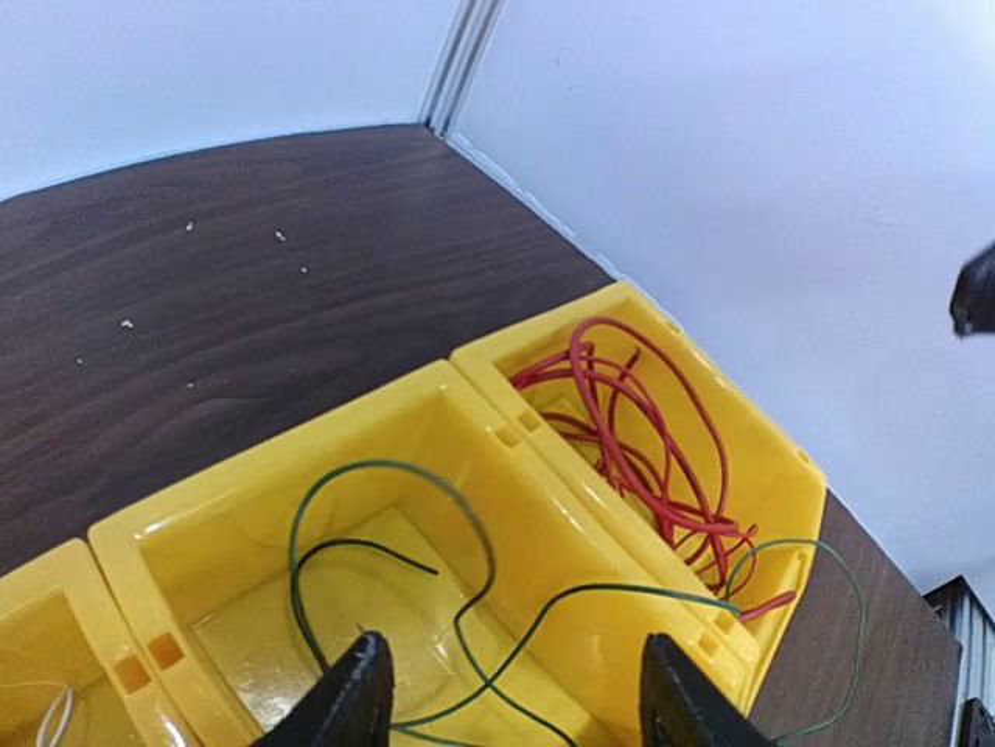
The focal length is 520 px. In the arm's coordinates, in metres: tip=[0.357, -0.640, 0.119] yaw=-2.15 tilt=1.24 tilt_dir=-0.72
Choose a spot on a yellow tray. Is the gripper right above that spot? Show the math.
Yellow tray: pixel (775, 483)
Where the gripper would land: (409, 720)
Offset right in the picture ≈ 0.143 m
Offset up in the picture ≈ 0.099 m
Picture right, in the arm's axes = (cos(yaw), sin(yaw)) = (cos(-2.15), sin(-2.15)) = (-0.547, -0.837)
Picture up, in the arm's axes = (-sin(yaw), cos(yaw)) = (0.837, -0.547)
Move = offset right × picture right + offset up × picture up = 0.143 × (-0.547, -0.837) + 0.099 × (0.837, -0.547) = (0.005, -0.174) m
Target = tip + move = (0.357, -0.640) + (0.005, -0.174) = (0.362, -0.814) m
Length of the move = √(0.005² + (-0.174)²) = 0.174 m
Lined up (within 0.02 m)? 0.174 ≥ 0.02, so no
